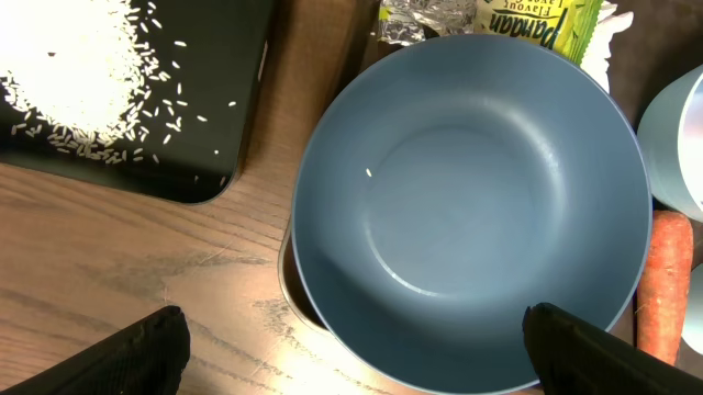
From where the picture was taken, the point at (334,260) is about 225 mm away.
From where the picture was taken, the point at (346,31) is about 235 mm away.
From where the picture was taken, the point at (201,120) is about 234 mm away.
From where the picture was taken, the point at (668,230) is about 224 mm away.
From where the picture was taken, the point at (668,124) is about 209 mm away.
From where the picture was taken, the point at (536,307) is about 89 mm away.
